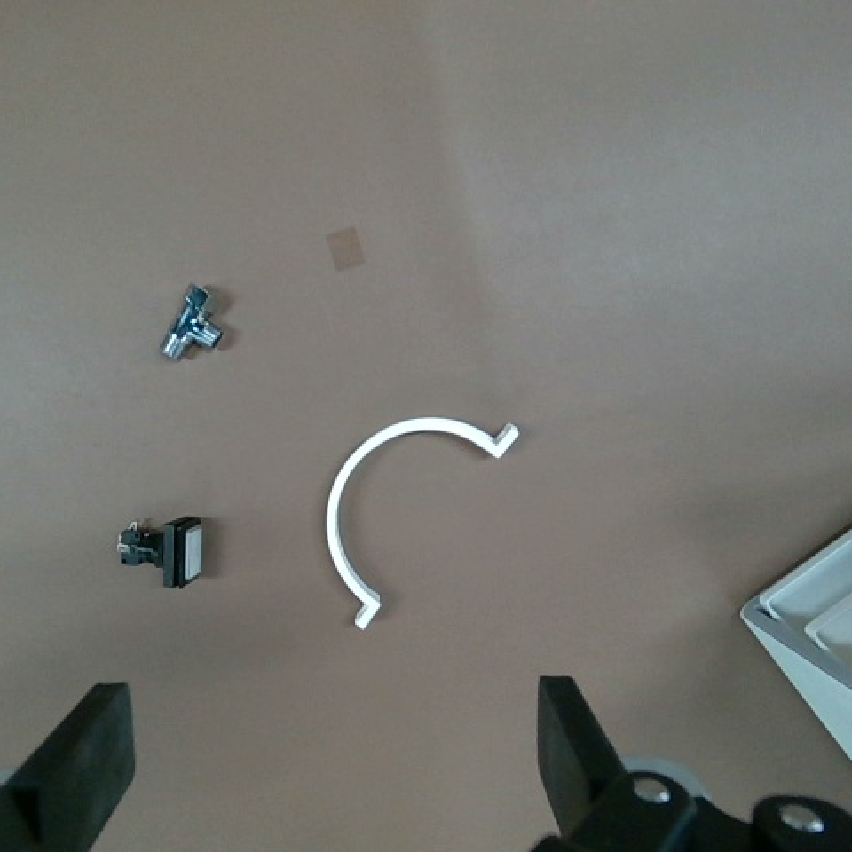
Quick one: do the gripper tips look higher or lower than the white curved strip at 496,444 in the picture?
The gripper tips are lower in the picture.
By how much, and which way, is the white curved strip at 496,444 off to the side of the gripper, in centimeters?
Just about 9.7 centimeters right.
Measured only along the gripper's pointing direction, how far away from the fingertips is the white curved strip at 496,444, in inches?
That'd be 14.3 inches.
